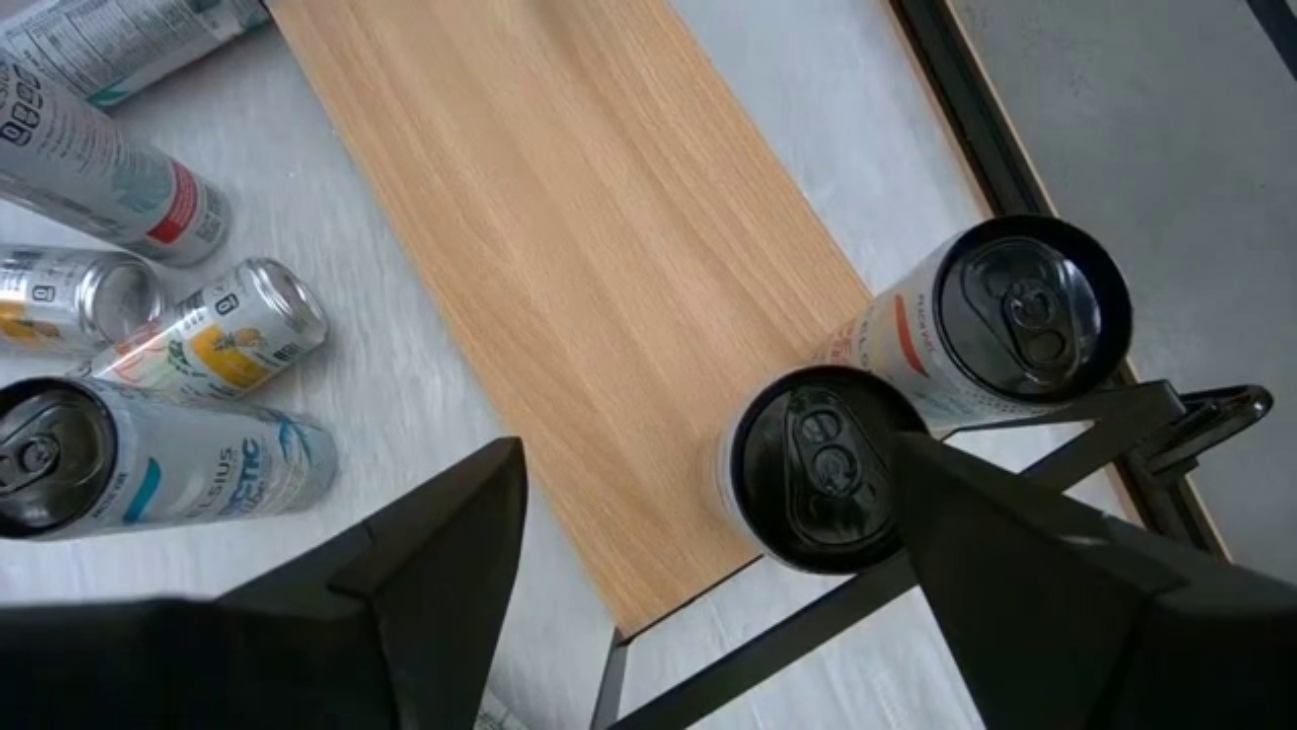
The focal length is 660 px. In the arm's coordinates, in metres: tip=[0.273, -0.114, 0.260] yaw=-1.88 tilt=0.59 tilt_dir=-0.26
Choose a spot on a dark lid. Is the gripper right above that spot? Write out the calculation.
Dark lid: at (821, 424)
Going straight down, the gripper lands at: (677, 506)
Error right in the picture ~ 0.035 m
Error up in the picture ~ 0.019 m
Picture right, in the arm's axes = (cos(yaw), sin(yaw)) = (cos(-1.88), sin(-1.88)) = (-0.304, -0.953)
Picture up, in the arm's axes = (-sin(yaw), cos(yaw)) = (0.953, -0.304)
Move = error right * picture right + error up * picture up = 0.035 * (-0.304, -0.953) + 0.019 * (0.953, -0.304) = (0.007, -0.039) m
Goal = tip + move = (0.273, -0.114) + (0.007, -0.039) = (0.280, -0.153) m
Distance to move = sqrt(0.007**2 + (-0.039)**2) = 0.040 m
Lined up (within 0.02 m)? 0.040 >= 0.02, so no
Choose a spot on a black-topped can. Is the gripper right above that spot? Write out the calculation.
Black-topped can: at (994, 335)
Going straight down, the gripper lands at: (677, 506)
Error right in the picture ~ 0.083 m
Error up in the picture ~ 0.042 m
Picture right, in the arm's axes = (cos(yaw), sin(yaw)) = (cos(-1.88), sin(-1.88)) = (-0.304, -0.953)
Picture up, in the arm's axes = (-sin(yaw), cos(yaw)) = (0.953, -0.304)
Move = error right * picture right + error up * picture up = 0.083 * (-0.304, -0.953) + 0.042 * (0.953, -0.304) = (0.015, -0.092) m
Goal = tip + move = (0.273, -0.114) + (0.015, -0.092) = (0.288, -0.206) m
Distance to move = sqrt(0.015**2 + (-0.092)**2) = 0.093 m
Lined up (within 0.02 m)? 0.093 >= 0.02, so no
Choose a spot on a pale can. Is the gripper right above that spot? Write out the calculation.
Pale can: at (124, 457)
Going straight down, the gripper lands at: (677, 506)
Error right in the picture ~ -0.190 m
Error up in the picture ~ 0.013 m
Picture right, in the arm's axes = (cos(yaw), sin(yaw)) = (cos(-1.88), sin(-1.88)) = (-0.304, -0.953)
Picture up, in the arm's axes = (-sin(yaw), cos(yaw)) = (0.953, -0.304)
Move = error right * picture right + error up * picture up = -0.190 * (-0.304, -0.953) + 0.013 * (0.953, -0.304) = (0.070, 0.177) m
Goal = tip + move = (0.273, -0.114) + (0.070, 0.177) = (0.343, 0.063) m
Distance to move = sqrt(0.070**2 + 0.177**2) = 0.190 m
Lined up (within 0.02 m)? 0.190 >= 0.02, so no
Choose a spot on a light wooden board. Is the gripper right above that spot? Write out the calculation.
Light wooden board: at (629, 260)
Going straight down, the gripper lands at: (677, 506)
Error right in the picture ~ -0.024 m
Error up in the picture ~ 0.126 m
Picture right, in the arm's axes = (cos(yaw), sin(yaw)) = (cos(-1.88), sin(-1.88)) = (-0.304, -0.953)
Picture up, in the arm's axes = (-sin(yaw), cos(yaw)) = (0.953, -0.304)
Move = error right * picture right + error up * picture up = -0.024 * (-0.304, -0.953) + 0.126 * (0.953, -0.304) = (0.127, -0.015) m
Goal = tip + move = (0.273, -0.114) + (0.127, -0.015) = (0.400, -0.129) m
Distance to move = sqrt(0.127**2 + (-0.015)**2) = 0.128 m
Lined up (within 0.02 m)? 0.128 >= 0.02, so no
